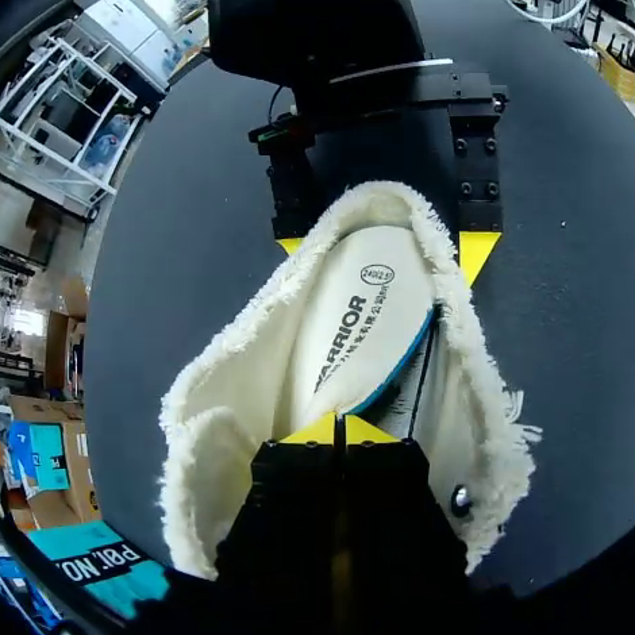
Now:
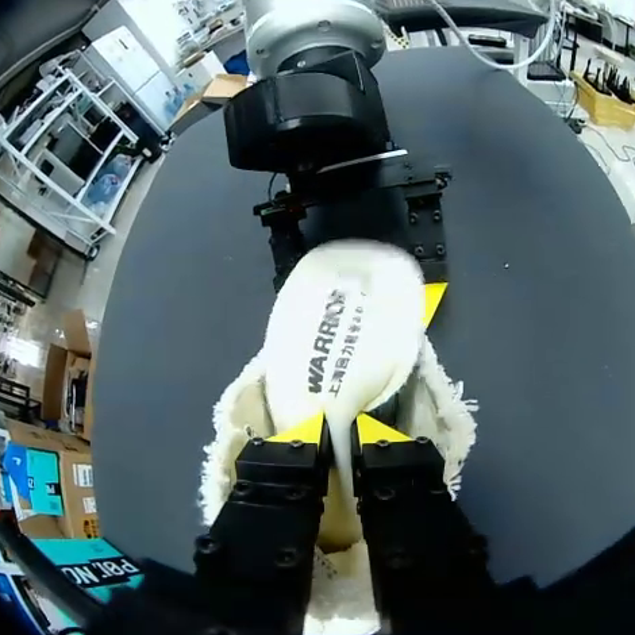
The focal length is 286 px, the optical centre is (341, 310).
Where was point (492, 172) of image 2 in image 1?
[538, 118]
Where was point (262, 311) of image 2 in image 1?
[265, 265]
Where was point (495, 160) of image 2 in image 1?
[539, 106]
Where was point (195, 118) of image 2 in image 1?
[193, 66]
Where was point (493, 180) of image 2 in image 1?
[540, 127]
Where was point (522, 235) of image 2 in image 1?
[576, 192]
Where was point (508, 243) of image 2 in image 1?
[562, 199]
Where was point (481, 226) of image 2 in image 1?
[531, 175]
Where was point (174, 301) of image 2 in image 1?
[165, 257]
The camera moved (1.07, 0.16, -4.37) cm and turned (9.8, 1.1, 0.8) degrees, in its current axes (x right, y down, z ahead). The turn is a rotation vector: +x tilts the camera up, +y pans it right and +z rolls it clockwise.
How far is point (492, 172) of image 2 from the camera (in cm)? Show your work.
Match in image 1: (538, 118)
Lens distortion: too large to triangulate
Estimated depth ≈ 21.8 cm
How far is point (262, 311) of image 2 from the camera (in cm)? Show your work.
Match in image 1: (265, 265)
Lens distortion: small
Without the rotation = (265, 265) rotated by (-9.8, -1.1, -0.8) degrees = (260, 315)
Disparity in y = 315 − 311 = 4 px, too small to triangulate
Estimated depth ≈ 23.7 cm
